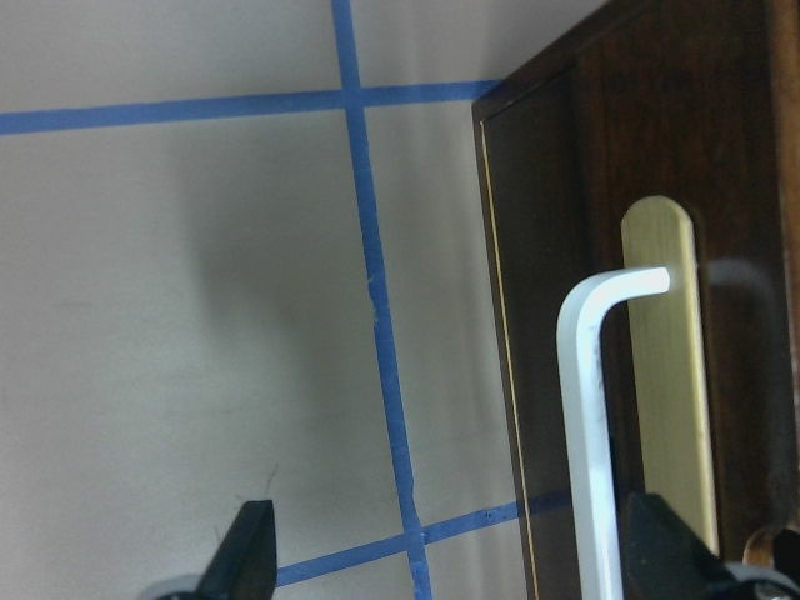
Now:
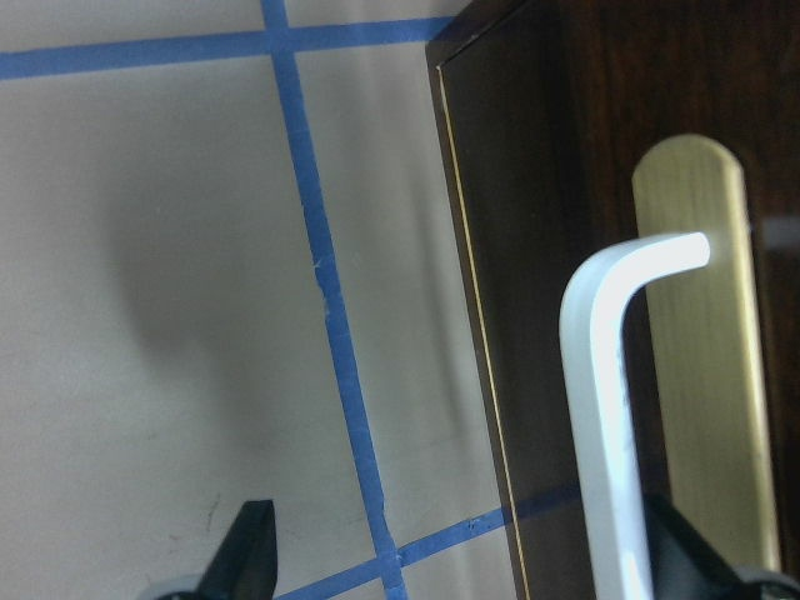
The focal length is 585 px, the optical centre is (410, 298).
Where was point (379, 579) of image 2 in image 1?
[405, 552]
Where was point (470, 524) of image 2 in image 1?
[488, 513]
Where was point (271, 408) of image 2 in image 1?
[325, 396]
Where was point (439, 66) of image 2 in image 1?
[482, 122]
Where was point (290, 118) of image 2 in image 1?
[356, 159]
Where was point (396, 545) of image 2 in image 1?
[422, 524]
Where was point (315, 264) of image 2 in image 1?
[369, 279]
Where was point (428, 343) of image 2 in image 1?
[459, 352]
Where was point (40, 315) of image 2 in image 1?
[152, 307]
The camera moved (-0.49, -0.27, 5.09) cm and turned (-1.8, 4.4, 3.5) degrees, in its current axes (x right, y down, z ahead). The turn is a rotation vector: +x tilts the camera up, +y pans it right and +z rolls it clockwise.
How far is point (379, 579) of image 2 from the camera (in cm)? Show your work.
Same point in image 1: (405, 552)
Lens distortion: small
Corrected for the turn = (405, 552) rotated by (1.8, -4.4, -3.5) degrees = (375, 532)
Disparity in y = 532 − 579 = -47 px
Pixels from centre = 532 − 298 = 234 px
Depth = (focal length × move down − pixels from centre × move ahead) / disparity = (585 × (-0.27) − 234 × 5.09) / (-47) = (-157.95 − 1191.06) / (-47) = -1349.01 / (-47) = 28.7 cm
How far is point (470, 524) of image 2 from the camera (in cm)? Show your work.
Same point in image 1: (488, 513)
Lens distortion: small
Corrected for the turn = (488, 513) rotated by (1.8, -4.4, -3.5) degrees = (454, 487)
Disparity in y = 487 − 524 = -37 px
Pixels from centre = 487 − 298 = 189 px
Depth = (focal length × move down − pixels from centre × move ahead) / disparity = (585 × (-0.27) − 189 × 5.09) / (-37) = (-157.95 − 962.01) / (-37) = -1119.96 / (-37) = 30.3 cm
